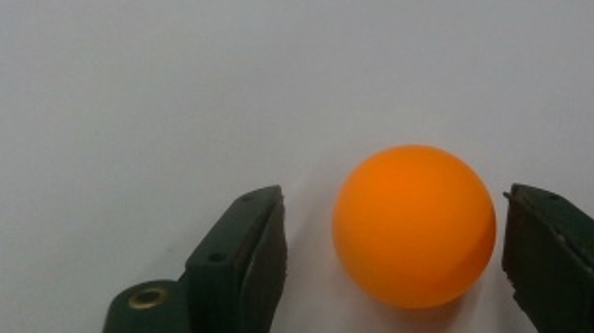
Wider than 6 cm? I mean the orange ball.
No.
What's the range from the camera to the orange ball in centimeters? Reply in plain English.
In camera coordinates, the orange ball has a depth of 8.8 cm.
